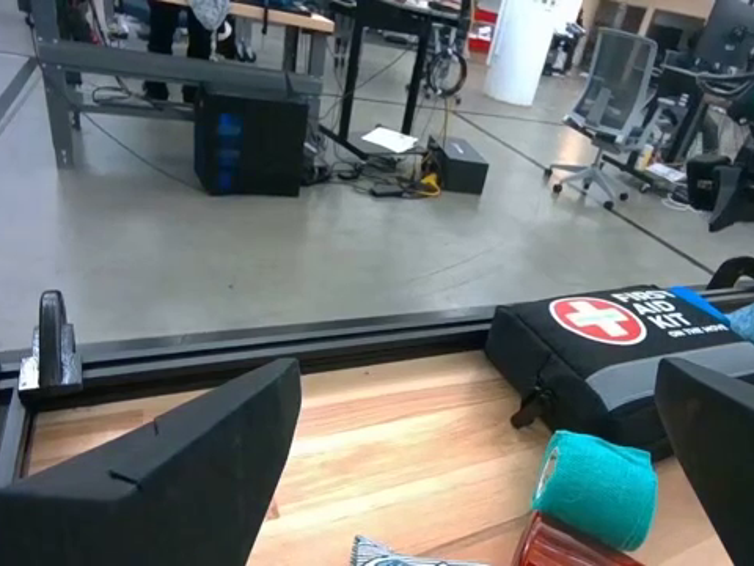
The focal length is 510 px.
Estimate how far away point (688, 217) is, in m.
3.88
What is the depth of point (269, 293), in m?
1.92
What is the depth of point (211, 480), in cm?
7.2
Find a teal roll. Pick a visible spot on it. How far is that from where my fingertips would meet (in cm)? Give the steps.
Where the fingertips would meet: at (483, 376), depth ≈ 11.0 cm
Teal roll: at (597, 485), depth ≈ 25.1 cm
Forward = object depth - fingertip depth = 25.1 - 11.0 = 14.1 cm
Right of the fingertips ≈ 7.0 cm
Down from the fingertips ≈ 7.9 cm
Total distance = √(forward² + right² + down²) = √(14.1² + 7.0² + 7.9²) = 17.6 cm
